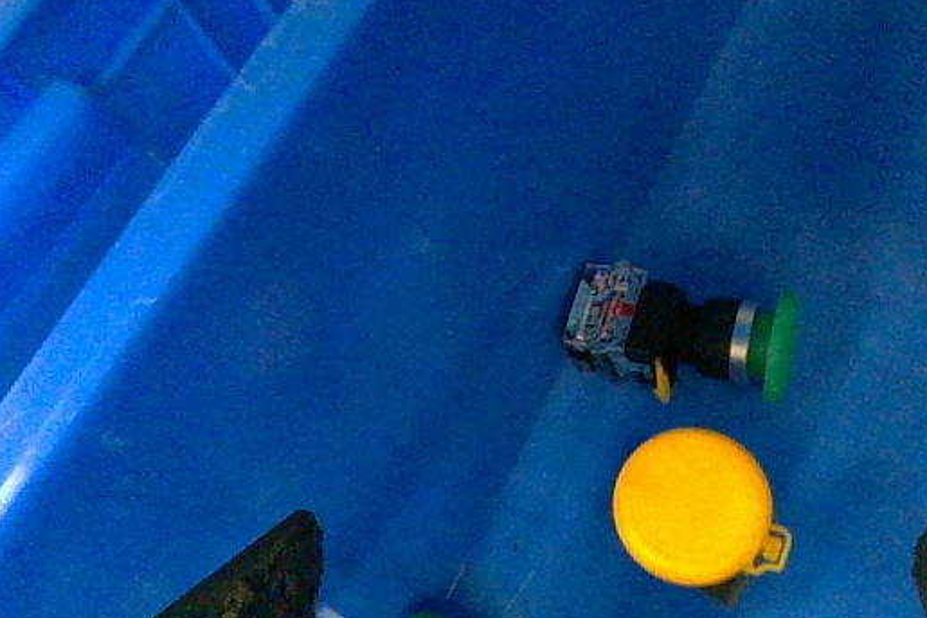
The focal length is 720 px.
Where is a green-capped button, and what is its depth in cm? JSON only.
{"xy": [692, 327], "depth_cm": 24.7}
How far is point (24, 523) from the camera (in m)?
0.114
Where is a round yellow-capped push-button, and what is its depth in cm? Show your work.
Location: (695, 505)
Opposite edges: (612, 507), (773, 507)
Apparent span = 773 − 612 = 161 px
Physical span ≈ 4.4 cm
Distance from the camera = focal length × physical span ÷ apparent span = 720 × 4.4 ÷ 161 = 19.7 cm
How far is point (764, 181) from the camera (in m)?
0.303
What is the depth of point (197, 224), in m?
0.128
